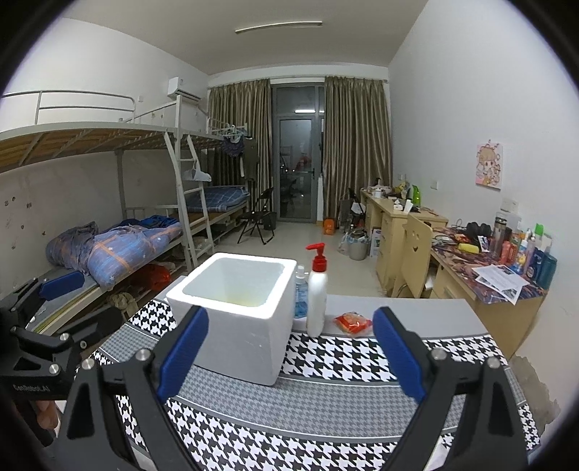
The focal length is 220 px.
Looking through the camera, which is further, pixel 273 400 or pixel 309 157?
pixel 309 157

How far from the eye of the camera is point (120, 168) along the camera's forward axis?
194.9 centimetres

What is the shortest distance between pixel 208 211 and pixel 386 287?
8.211 feet

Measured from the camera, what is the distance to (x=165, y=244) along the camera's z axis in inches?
66.07

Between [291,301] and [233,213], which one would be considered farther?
[233,213]

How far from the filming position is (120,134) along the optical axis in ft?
4.089

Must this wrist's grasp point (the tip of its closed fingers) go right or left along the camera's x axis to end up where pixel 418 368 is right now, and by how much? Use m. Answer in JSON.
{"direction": "right", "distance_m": 0.046}

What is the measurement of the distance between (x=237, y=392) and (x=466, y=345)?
498 mm

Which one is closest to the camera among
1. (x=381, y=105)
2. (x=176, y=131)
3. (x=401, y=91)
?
(x=176, y=131)

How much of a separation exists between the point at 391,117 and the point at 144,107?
3.855 m

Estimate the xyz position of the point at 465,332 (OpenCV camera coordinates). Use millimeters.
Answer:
(435, 211, 391)

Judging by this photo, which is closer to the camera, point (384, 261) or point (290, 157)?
point (384, 261)

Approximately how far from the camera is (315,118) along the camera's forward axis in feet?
11.344

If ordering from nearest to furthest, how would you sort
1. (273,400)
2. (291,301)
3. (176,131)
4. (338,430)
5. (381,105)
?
(338,430)
(273,400)
(291,301)
(176,131)
(381,105)

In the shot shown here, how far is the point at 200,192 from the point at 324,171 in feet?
7.394

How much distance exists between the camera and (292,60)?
114.06 inches

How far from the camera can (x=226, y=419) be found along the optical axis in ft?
0.833

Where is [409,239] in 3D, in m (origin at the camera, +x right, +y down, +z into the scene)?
(0.719, -0.046, 1.195)

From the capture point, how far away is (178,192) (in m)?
1.733

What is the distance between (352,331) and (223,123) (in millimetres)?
3862

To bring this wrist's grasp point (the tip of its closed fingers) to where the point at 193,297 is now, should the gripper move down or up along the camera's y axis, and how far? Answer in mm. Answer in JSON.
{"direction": "down", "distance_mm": 38}

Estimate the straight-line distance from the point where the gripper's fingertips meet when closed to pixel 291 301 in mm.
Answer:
275

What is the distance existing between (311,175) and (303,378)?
150.90 inches

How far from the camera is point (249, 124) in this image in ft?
11.424

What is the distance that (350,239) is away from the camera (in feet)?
8.392

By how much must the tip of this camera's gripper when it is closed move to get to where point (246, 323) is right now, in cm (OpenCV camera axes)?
(-5.7, 6.3, 14.3)

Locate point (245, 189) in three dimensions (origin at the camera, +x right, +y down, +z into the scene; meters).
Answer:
(-0.771, -0.996, 3.710)
